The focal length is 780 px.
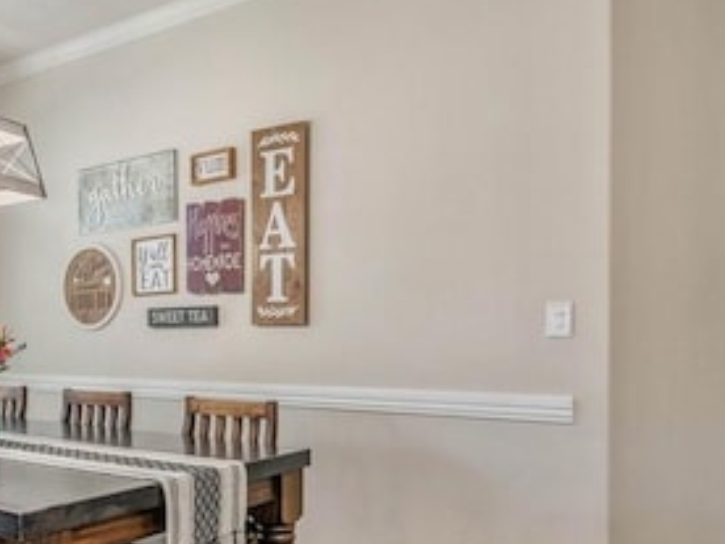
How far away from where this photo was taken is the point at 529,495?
9.91 ft

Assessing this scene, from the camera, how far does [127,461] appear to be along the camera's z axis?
2240 mm

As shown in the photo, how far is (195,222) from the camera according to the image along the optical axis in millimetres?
3842

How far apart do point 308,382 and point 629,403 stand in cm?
130

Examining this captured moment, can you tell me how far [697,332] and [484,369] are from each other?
2.39ft

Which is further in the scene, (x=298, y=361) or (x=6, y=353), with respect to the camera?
(x=298, y=361)

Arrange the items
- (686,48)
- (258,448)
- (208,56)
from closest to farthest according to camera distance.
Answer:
1. (258,448)
2. (686,48)
3. (208,56)

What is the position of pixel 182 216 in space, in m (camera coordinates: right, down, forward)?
(-0.93, -0.28, 3.90)

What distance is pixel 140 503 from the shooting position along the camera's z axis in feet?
6.08

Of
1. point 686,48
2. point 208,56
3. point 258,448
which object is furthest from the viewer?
point 208,56

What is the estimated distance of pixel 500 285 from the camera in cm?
314

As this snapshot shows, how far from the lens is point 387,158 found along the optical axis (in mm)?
3412

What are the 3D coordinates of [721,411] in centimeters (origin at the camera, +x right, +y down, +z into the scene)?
(124, 52, 303)

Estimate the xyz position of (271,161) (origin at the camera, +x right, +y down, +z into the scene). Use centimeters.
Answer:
(-44, -50, 366)

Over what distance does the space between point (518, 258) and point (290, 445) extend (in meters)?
1.28

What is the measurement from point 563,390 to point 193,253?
73.5 inches

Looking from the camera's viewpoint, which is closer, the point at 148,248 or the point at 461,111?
the point at 461,111

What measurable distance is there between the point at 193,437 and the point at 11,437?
693mm

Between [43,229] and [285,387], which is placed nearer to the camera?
[285,387]

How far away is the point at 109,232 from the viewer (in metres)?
4.15

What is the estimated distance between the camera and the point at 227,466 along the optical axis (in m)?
2.15

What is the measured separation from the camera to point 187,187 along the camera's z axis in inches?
153

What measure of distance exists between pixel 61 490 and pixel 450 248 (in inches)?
75.2
